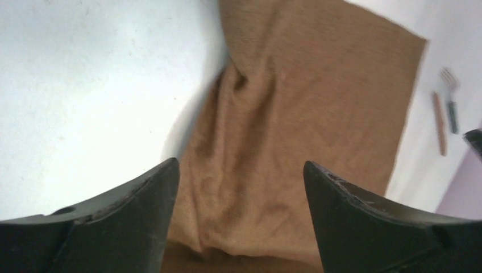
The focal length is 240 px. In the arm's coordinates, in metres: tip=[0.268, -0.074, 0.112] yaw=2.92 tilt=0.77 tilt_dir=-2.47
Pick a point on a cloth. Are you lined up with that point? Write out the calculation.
Cloth: pixel (308, 99)
Where the gripper would land if it went straight down: (183, 128)
Error right in the image ≈ 0.166 m
Error up in the image ≈ 0.015 m
Image right, in the arm's axes = (cos(yaw), sin(yaw)) = (cos(2.92), sin(2.92)) = (-0.976, 0.220)
Image up, in the arm's axes = (-sin(yaw), cos(yaw)) = (-0.220, -0.976)
Move = error right · image right + error up · image up = 0.166 · (-0.976, 0.220) + 0.015 · (-0.220, -0.976) = (-0.165, 0.022) m
Goal = tip + move = (0.268, -0.074) + (-0.165, 0.022) = (0.103, -0.052) m
Length of the move = √((-0.165)² + 0.022²) = 0.166 m
Lined up (within 0.02 m)? 0.166 ≥ 0.02, so no
